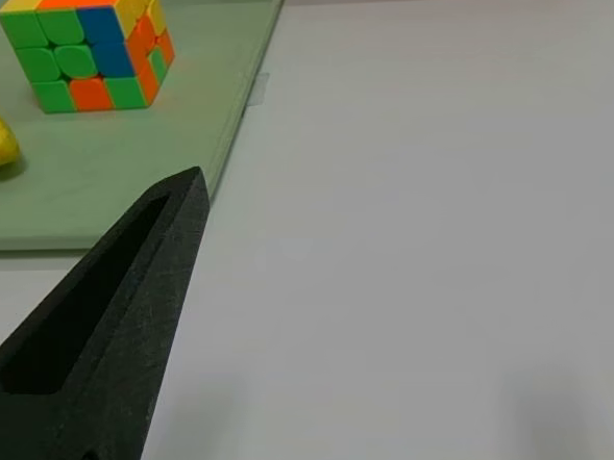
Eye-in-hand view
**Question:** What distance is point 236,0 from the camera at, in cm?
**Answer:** Point 236,0 sits about 43.8 centimetres away.

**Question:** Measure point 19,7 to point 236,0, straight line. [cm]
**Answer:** 14.9 centimetres or so.

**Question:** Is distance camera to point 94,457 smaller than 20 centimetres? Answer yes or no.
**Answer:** Yes.

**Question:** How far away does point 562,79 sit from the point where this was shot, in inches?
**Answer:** It's about 12.9 inches away.

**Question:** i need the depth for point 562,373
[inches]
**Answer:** The camera is 8.0 inches from point 562,373.

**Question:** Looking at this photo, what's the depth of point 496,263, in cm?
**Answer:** Looks like 24.2 centimetres.

